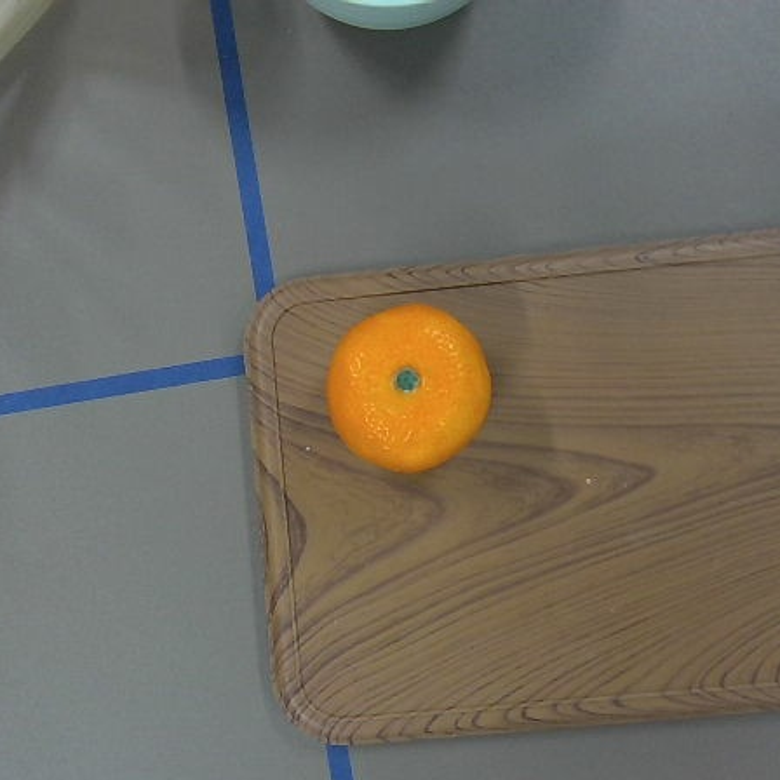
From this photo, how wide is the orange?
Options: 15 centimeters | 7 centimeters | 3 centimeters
7 centimeters
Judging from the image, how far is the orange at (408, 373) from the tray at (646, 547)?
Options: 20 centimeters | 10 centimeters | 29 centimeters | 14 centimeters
14 centimeters
